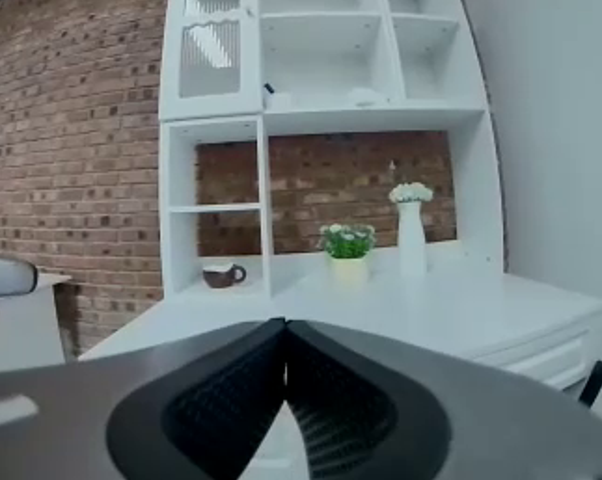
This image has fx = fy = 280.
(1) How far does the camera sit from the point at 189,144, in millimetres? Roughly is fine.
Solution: 848 mm
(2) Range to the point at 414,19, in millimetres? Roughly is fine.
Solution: 679 mm
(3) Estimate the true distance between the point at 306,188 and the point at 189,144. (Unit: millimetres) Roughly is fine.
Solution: 450 mm
